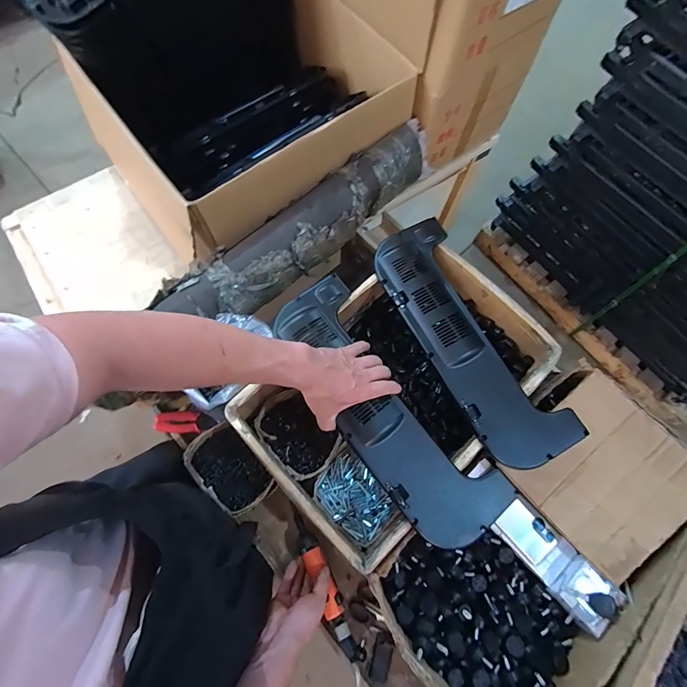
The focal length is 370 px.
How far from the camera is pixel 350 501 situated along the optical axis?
0.70 m

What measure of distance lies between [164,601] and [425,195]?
3.660ft

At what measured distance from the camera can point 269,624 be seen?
58.0cm

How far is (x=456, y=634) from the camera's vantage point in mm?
603

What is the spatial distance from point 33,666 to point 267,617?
1.471 ft

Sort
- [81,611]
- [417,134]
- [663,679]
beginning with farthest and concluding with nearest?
1. [417,134]
2. [663,679]
3. [81,611]

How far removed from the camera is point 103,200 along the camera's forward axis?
3.248 ft

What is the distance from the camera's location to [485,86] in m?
0.85

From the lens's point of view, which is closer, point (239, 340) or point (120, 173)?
point (239, 340)

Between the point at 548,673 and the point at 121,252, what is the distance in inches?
48.01

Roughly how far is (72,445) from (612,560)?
3.014ft

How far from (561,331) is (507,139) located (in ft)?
4.17

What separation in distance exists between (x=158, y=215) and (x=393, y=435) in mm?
931

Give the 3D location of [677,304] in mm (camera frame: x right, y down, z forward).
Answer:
(1198, -140, 1341)

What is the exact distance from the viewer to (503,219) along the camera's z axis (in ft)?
5.28

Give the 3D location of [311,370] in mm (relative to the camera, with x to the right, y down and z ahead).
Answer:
(-43, 36, 507)

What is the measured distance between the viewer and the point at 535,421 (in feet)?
2.12

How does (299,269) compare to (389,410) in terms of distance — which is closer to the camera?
(389,410)

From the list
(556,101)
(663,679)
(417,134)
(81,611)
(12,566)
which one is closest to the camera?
(12,566)

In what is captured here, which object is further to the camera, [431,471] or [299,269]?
[299,269]

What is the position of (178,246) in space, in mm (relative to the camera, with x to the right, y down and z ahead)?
(-490, -287, 1109)

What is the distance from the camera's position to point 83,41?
2.413ft

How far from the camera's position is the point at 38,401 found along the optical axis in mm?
285
